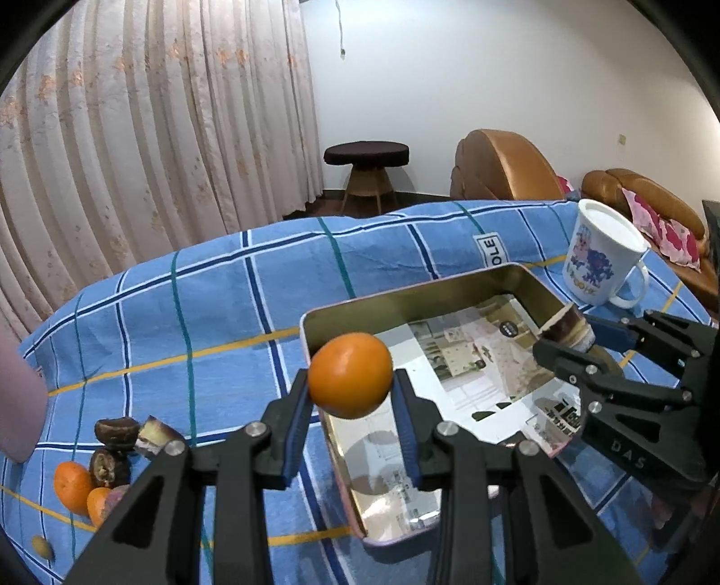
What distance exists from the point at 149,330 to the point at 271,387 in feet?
0.454

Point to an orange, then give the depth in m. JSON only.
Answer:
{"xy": [350, 380], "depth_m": 0.098}

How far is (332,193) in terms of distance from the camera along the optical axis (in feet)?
7.589

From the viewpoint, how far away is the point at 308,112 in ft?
5.721

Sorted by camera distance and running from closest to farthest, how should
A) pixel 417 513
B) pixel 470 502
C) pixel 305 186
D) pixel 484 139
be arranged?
1. pixel 470 502
2. pixel 417 513
3. pixel 484 139
4. pixel 305 186

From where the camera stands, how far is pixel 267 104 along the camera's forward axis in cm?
135.6

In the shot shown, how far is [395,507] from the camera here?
0.124 meters

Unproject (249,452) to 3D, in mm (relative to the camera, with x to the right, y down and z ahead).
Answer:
(-29, 41, 66)

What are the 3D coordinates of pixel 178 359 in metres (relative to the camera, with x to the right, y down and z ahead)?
(-0.153, 0.046, 0.205)

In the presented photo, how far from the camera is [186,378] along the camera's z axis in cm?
19.4

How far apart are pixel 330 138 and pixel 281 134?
2.031ft

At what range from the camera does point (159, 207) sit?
2.810ft

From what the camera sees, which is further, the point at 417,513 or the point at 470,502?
the point at 417,513

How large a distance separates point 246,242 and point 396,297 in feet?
0.473

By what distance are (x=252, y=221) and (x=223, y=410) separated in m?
1.512

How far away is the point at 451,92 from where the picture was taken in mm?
1566

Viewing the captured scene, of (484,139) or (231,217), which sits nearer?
(484,139)

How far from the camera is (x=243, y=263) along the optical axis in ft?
0.743
